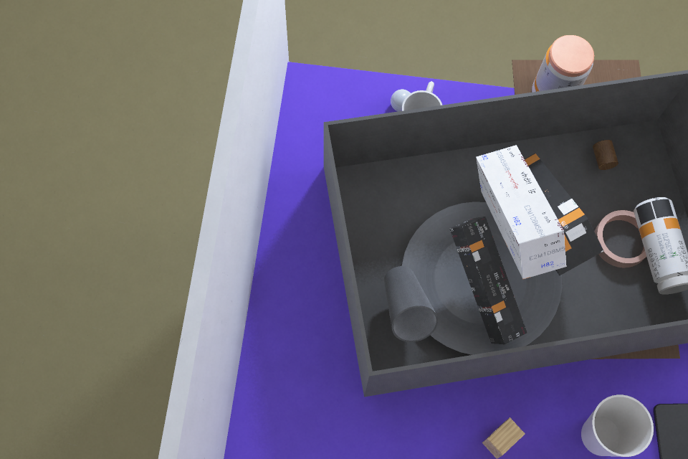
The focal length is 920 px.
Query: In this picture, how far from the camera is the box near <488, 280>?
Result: 142 centimetres
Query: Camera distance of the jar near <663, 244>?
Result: 146 centimetres
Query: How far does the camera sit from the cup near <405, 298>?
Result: 138 centimetres
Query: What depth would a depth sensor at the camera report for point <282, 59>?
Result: 156 centimetres
